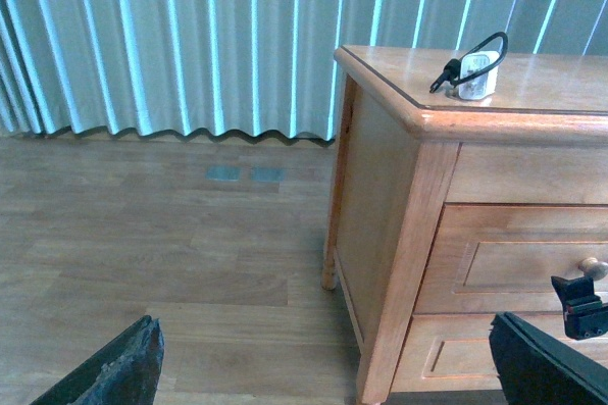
how far forward along the gripper's axis is the charger at <476, 74> relative to the finger tips
Tell me briefly.
Answer:
11.8 inches ahead.
The charger at <476, 74> sideways from the fingers: how far? Tell me briefly.
Answer:
6.2 inches right, approximately.
How far vertically does the charger at <476, 74> sit from the gripper's forward line, in the gripper's own frame? Tell me briefly.
Answer:
Looks like 1.0 inches up.
